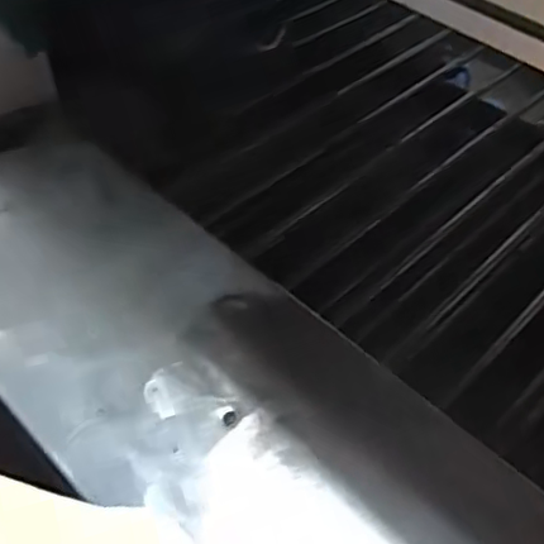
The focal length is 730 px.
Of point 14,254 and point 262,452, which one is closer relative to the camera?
point 262,452

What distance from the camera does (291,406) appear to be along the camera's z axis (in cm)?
59.8

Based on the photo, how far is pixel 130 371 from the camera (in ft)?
2.073

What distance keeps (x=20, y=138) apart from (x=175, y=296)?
12.00 inches

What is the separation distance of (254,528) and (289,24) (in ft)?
2.403

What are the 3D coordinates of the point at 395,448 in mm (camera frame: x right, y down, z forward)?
(95, 133, 567)

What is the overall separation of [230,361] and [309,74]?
1.628 ft

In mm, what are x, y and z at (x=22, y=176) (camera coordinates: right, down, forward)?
(-261, -103, 805)

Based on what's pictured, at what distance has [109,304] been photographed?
2.243 feet

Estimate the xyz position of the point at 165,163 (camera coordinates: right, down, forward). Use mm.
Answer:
(-124, -128, 874)

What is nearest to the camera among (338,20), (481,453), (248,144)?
(481,453)

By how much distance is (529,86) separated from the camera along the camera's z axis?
3.086 feet

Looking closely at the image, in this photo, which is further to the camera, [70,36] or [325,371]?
[70,36]

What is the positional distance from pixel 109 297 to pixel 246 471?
0.212 meters

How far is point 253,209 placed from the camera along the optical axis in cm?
91.4

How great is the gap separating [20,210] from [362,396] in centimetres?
40.1

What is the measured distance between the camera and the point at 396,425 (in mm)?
577

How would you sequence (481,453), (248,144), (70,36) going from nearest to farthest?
1. (481,453)
2. (248,144)
3. (70,36)

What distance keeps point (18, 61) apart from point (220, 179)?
259 mm

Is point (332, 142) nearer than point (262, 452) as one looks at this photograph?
No

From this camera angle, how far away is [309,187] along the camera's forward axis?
0.921 m

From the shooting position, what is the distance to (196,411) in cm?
60.0

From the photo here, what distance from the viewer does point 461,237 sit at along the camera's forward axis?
0.976m
